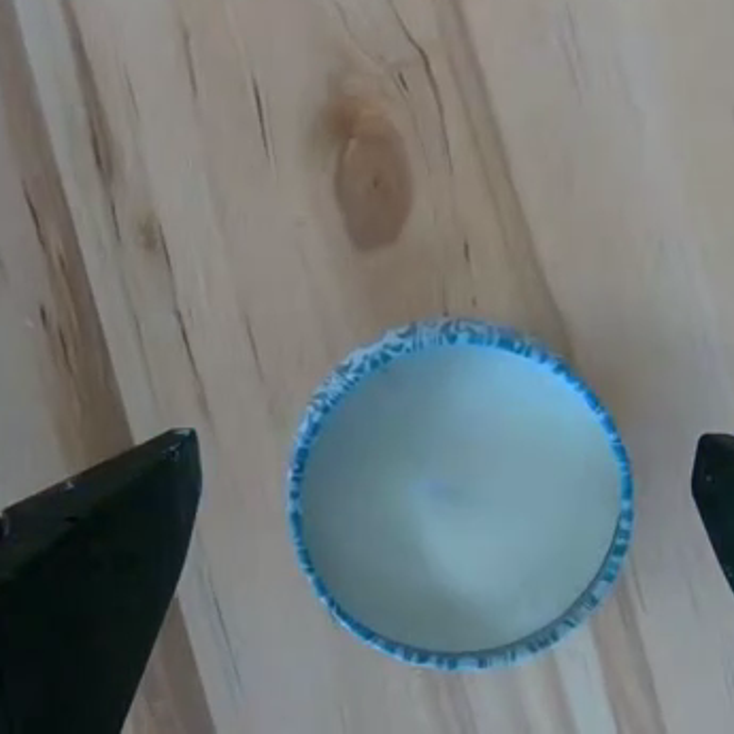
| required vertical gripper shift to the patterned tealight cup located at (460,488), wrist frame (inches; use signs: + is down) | 0.4 |
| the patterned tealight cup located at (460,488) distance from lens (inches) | 5.0 |
